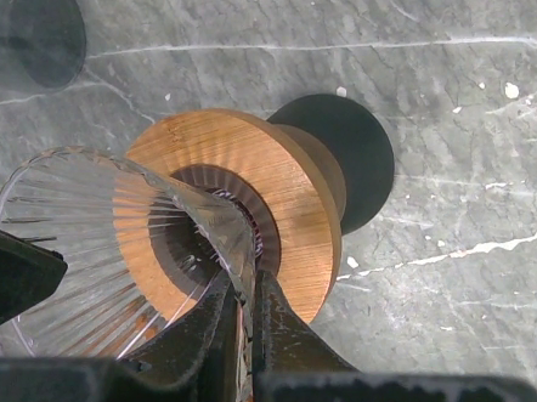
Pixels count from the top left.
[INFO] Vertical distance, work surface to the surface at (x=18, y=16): 5 cm
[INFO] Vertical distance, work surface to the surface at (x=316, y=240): 14 cm
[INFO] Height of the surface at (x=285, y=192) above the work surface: 14 cm
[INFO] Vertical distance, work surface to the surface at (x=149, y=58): 0 cm
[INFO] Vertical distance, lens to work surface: 29 cm
